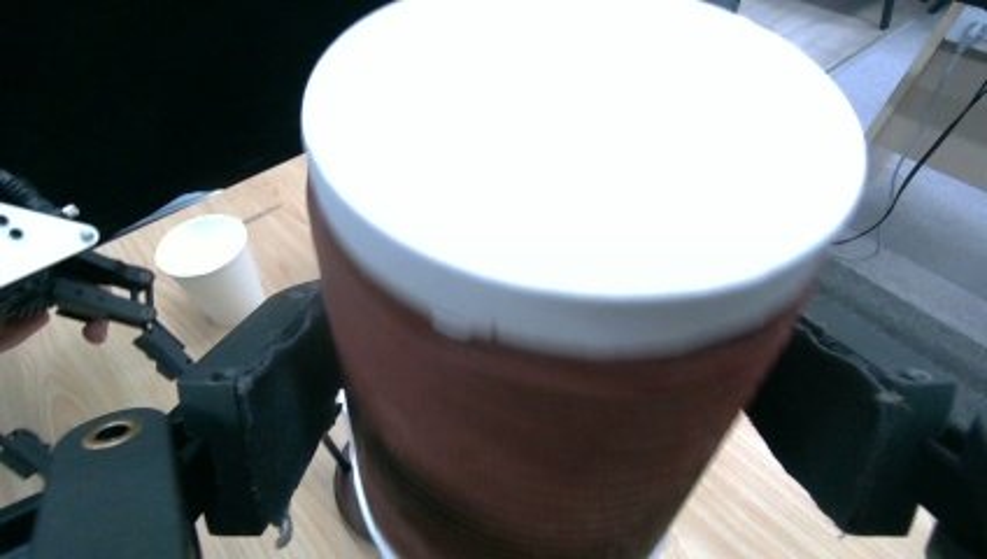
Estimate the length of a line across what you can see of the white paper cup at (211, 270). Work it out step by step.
Real size ≈ 7.0 cm
Endpoints: (189, 294), (245, 235)
Size in pixels = sqrt((245 - 189)^2 + (294 - 235)^2) = 81 px
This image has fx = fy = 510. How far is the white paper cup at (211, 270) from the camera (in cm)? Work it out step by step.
Depth = focal length * real size / size in pixels = 510 * 7.0 / 81 = 44.1 cm
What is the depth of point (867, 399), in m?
0.062
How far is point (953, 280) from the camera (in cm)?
137.7
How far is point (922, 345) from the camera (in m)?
1.246
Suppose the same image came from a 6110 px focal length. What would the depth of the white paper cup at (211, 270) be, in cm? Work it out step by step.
Depth = focal length * real size / size in pixels = 6110 * 7.0 / 81 = 528.0 cm
